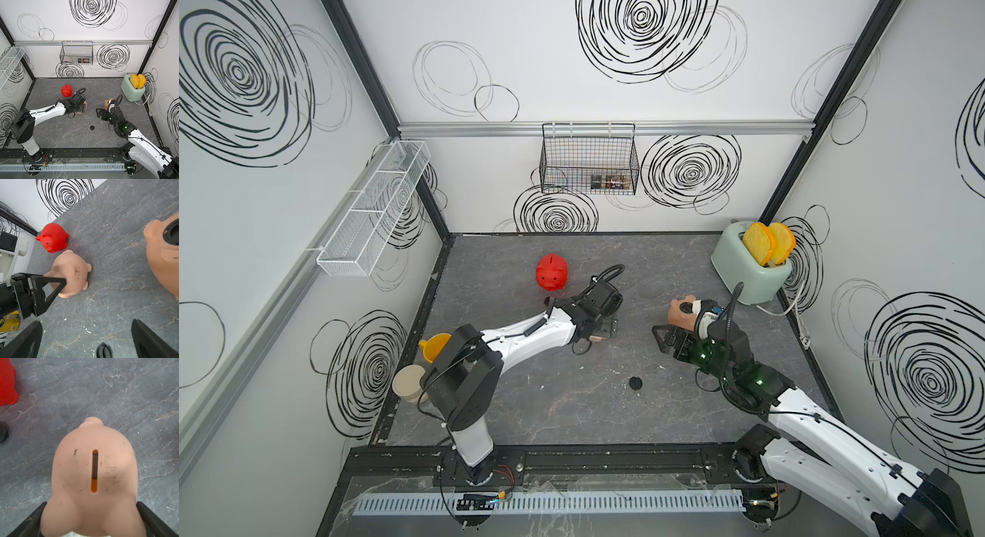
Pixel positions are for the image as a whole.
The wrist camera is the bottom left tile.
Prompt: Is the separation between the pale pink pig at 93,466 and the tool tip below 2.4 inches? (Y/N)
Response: Y

